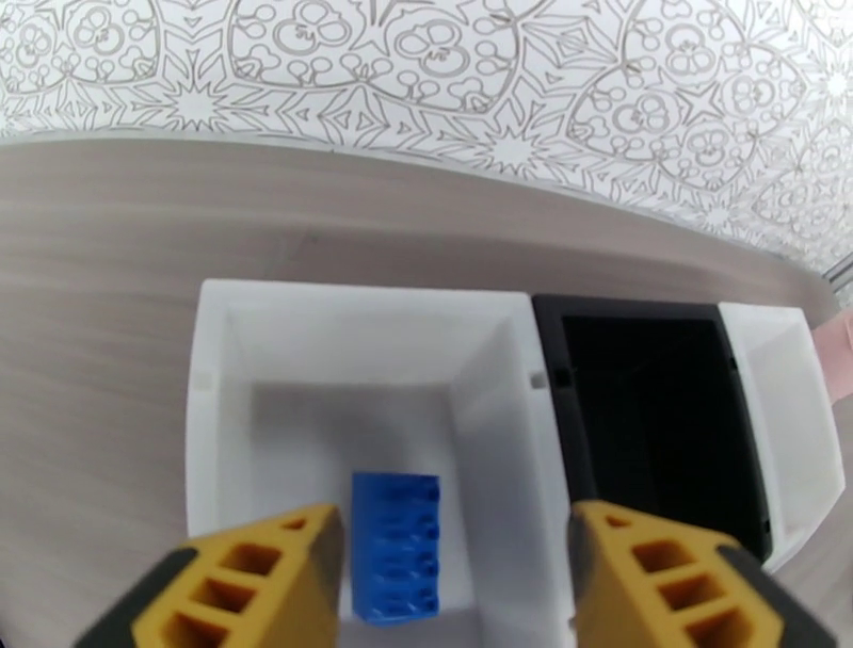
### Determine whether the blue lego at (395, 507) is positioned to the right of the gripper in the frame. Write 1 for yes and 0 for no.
0

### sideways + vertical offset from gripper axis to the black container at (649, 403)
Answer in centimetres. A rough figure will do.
You'd move 12 cm to the right and 8 cm down.

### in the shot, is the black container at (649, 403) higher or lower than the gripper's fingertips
In the shot, the black container at (649, 403) appears higher than the gripper's fingertips.

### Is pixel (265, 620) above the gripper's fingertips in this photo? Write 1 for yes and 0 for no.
0.

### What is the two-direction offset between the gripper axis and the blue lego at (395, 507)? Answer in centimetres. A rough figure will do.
In the end effector's frame, pointing the fingers straight at the blue lego at (395, 507) calls for a shift of 2 cm to the left and 6 cm down.

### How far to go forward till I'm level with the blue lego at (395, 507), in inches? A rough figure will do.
Approx. 2 in.

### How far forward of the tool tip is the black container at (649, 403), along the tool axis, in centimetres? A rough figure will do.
Looks like 13 cm.

